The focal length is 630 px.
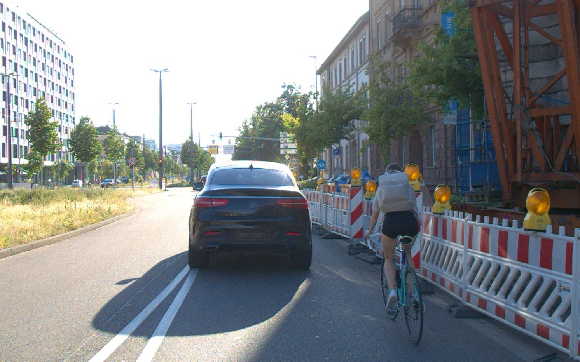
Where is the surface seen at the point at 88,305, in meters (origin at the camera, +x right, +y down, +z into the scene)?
(-2.35, 1.38, 7.28)

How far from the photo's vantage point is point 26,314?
22.1 ft

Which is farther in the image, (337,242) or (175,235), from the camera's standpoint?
(175,235)

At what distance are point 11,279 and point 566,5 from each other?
8433 mm

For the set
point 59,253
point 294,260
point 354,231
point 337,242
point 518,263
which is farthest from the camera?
point 337,242

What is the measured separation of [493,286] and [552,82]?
480 cm

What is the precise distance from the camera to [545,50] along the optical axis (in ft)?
35.7

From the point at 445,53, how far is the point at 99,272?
10.4 meters

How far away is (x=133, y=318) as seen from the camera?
6.72 meters

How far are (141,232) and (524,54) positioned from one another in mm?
11084

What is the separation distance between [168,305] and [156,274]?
7.61 ft

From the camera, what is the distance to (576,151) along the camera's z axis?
921 centimetres

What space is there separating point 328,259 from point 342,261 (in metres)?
0.29

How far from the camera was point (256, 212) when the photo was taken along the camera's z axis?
354 inches

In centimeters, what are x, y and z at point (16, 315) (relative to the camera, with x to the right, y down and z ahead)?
(-296, 138, 672)

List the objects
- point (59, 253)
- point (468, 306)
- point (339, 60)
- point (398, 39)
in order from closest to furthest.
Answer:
point (468, 306) → point (59, 253) → point (398, 39) → point (339, 60)

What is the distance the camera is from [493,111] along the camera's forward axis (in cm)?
926

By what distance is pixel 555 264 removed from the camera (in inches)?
215

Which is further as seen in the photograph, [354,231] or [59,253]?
[354,231]

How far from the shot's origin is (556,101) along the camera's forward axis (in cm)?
1075

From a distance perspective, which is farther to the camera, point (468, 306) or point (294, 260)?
point (294, 260)

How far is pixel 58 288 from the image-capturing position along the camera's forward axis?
328 inches

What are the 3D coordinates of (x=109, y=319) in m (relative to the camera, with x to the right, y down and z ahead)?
(-1.90, 1.38, 6.55)
